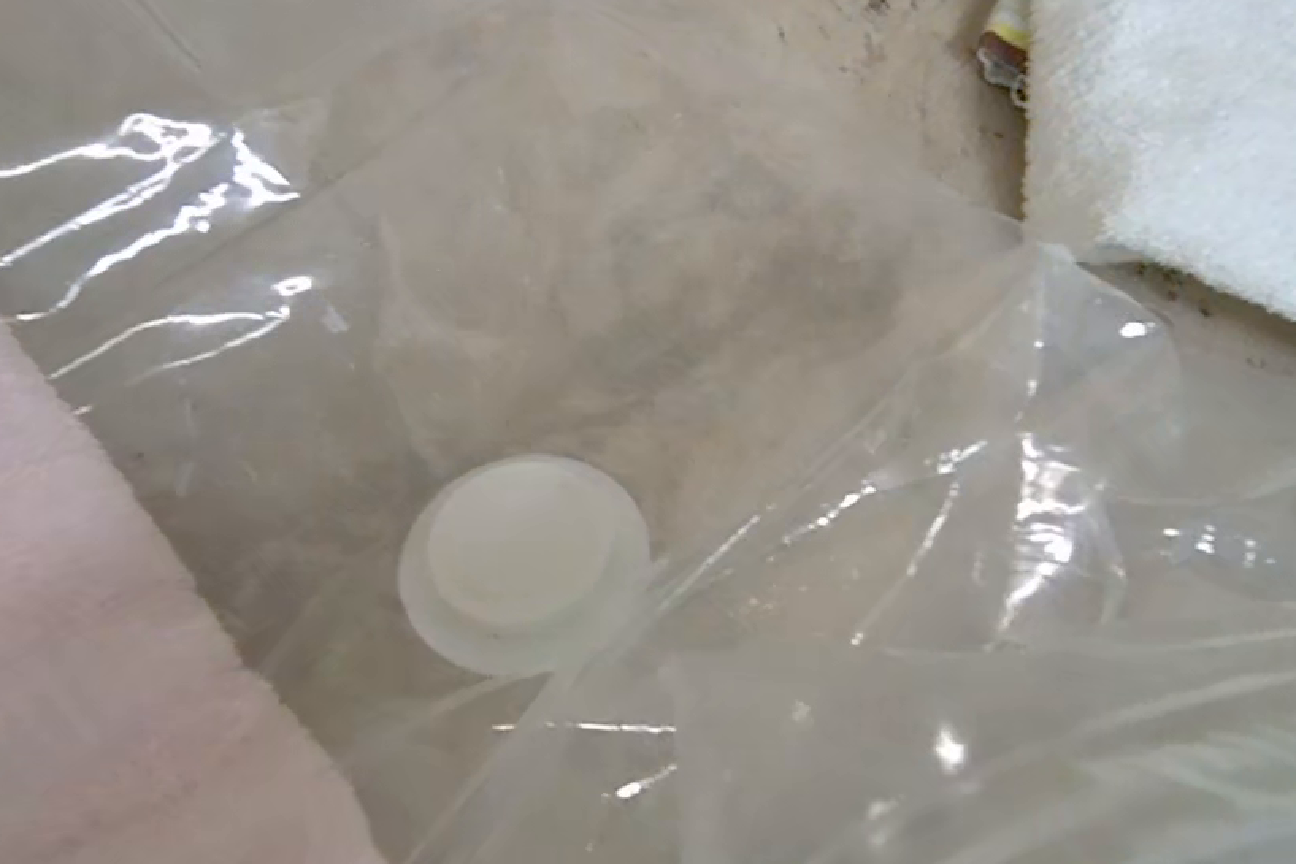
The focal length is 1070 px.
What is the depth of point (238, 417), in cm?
26.6
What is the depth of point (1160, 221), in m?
0.303
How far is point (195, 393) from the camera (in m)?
0.266
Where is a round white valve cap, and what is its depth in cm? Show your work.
Pixel: (524, 555)
Edges: (408, 611), (641, 518)
Size in the image = √((641 − 408)² + (611 − 518)²) = 251 px
True size ≈ 6.2 cm
Distance from the camera = focal length × true size / size in the image = 1070 × 6.2 / 251 = 26.4 cm
